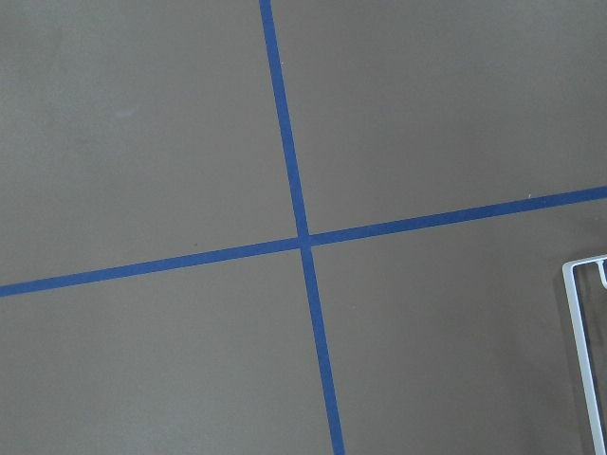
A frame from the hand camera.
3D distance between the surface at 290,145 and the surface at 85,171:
19.2 centimeters.
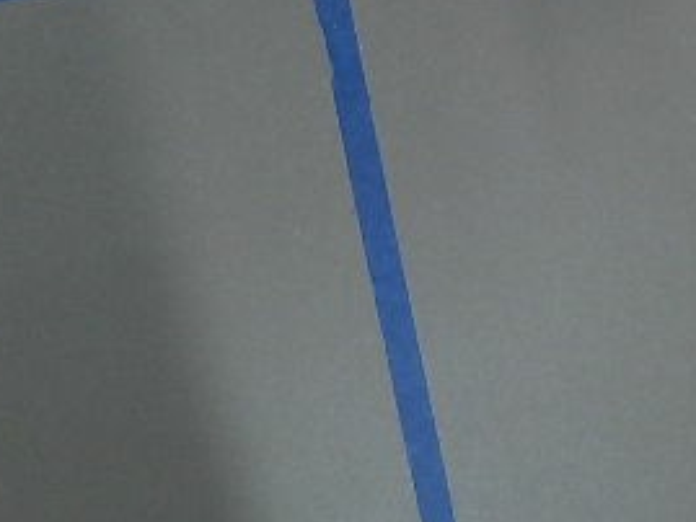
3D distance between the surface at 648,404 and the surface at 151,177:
16.3 centimeters.
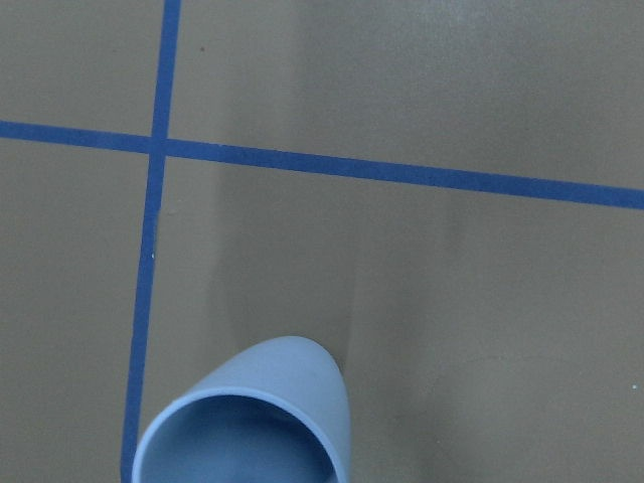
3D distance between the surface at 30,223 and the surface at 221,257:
12.3 centimeters.
